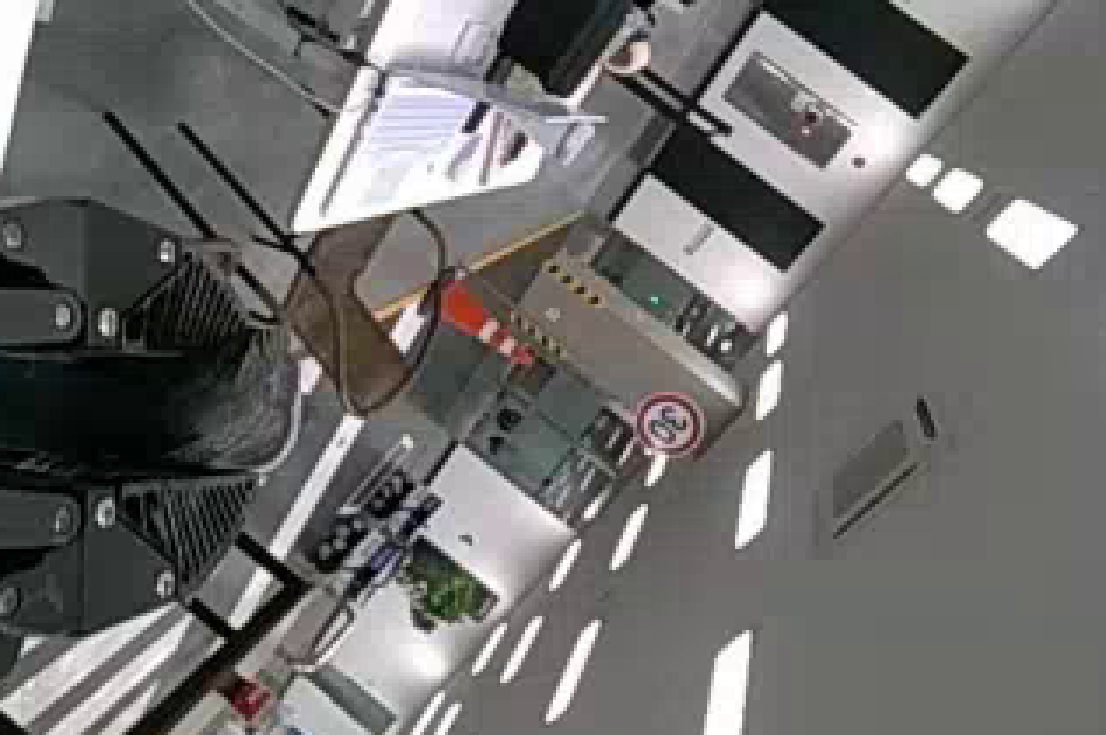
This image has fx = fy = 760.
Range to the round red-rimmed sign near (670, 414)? Depth: 4971 millimeters.
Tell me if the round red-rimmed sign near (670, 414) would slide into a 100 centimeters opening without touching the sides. Yes.
